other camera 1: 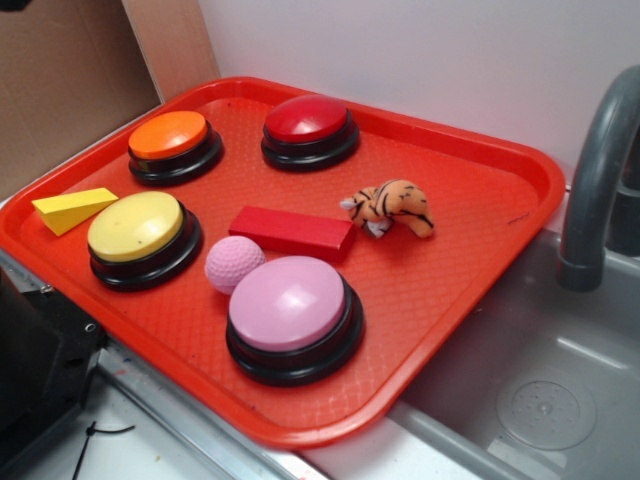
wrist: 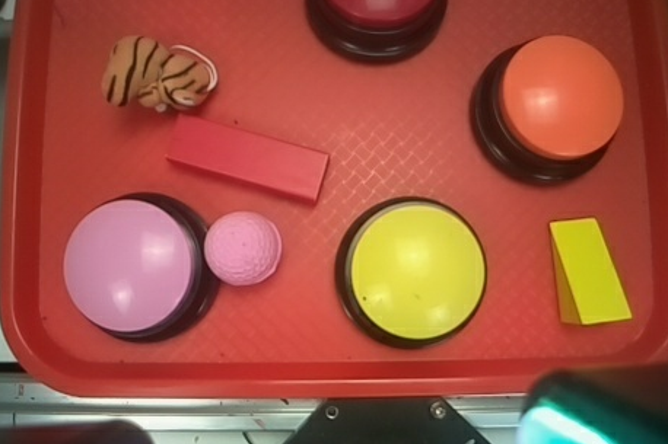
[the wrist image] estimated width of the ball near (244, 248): 40 mm
